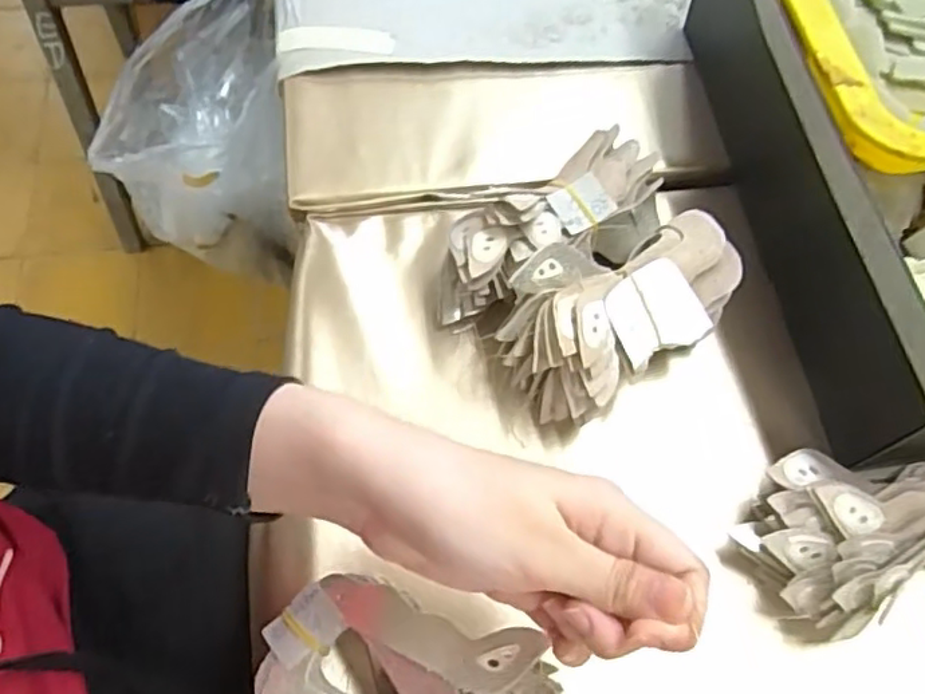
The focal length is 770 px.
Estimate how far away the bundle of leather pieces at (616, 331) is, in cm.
42.2
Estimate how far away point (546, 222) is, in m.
0.41
